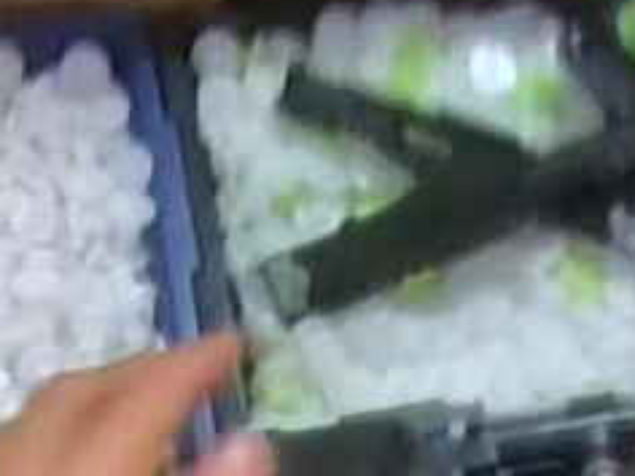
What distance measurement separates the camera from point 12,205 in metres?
0.454

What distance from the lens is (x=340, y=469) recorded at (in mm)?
358

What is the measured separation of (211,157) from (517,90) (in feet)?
0.321

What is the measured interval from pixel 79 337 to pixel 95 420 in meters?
0.106

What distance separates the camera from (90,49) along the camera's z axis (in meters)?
0.478

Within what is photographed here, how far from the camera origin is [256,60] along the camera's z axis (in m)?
0.480

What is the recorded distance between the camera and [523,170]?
1.454 feet

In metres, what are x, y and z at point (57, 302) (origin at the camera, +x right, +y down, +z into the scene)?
(-0.074, 0.018, 0.439)

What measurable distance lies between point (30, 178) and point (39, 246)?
0.074 feet

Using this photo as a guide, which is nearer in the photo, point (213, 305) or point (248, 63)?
point (213, 305)

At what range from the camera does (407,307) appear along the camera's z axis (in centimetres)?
44.0

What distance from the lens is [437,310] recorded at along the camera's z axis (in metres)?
0.440

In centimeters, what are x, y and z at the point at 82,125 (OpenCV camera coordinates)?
(-7.1, -3.4, 46.5)

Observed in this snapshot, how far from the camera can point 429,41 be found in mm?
485

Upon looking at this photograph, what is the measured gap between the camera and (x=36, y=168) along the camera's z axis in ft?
1.507

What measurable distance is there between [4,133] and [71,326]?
0.069 m

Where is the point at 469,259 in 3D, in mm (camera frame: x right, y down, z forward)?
(45, 6, 442)

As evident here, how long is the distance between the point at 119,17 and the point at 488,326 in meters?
0.155

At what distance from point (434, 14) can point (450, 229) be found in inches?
3.36
